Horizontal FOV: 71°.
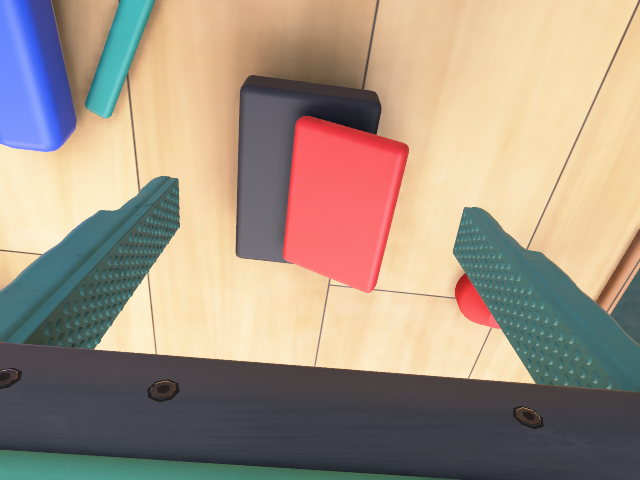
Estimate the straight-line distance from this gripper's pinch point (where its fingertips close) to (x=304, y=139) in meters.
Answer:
0.047

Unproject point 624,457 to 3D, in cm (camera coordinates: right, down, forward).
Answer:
(4.6, 3.3, 6.8)

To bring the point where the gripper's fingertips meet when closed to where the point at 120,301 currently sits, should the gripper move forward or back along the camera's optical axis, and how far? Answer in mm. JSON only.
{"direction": "back", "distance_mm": 64}

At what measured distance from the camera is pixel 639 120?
10.97 inches

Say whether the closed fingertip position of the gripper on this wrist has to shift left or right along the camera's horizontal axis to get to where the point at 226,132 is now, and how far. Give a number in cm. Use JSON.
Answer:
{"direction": "left", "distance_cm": 6.0}

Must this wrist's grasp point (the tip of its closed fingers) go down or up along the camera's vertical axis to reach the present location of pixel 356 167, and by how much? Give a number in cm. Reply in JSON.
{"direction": "up", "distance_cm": 2.5}

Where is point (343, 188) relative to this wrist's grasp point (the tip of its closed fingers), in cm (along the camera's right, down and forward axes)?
(1.2, -1.6, 2.5)

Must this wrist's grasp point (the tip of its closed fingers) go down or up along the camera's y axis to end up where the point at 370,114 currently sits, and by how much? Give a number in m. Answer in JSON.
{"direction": "up", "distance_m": 0.055}

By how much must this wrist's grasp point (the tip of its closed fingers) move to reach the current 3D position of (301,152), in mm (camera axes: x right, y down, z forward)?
(-10, -35, 27)

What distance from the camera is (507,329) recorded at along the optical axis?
0.154 m

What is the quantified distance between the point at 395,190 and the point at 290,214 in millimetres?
65

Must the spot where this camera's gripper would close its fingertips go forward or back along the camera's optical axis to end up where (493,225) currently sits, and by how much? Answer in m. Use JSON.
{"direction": "back", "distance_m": 0.022}

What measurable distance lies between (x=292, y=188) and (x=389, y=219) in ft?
0.185

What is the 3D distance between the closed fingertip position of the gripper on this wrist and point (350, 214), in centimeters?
3.4

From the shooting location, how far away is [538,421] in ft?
0.237

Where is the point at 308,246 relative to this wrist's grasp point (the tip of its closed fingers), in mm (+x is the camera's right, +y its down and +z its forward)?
(-7, 15, 53)

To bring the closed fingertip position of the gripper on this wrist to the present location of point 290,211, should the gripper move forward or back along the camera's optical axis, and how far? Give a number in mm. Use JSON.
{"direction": "forward", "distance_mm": 48}

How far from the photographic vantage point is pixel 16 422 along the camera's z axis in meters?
0.062

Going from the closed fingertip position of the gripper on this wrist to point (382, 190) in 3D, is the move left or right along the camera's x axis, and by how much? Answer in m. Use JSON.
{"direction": "right", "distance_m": 0.031}

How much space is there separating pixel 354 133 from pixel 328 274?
8.5cm
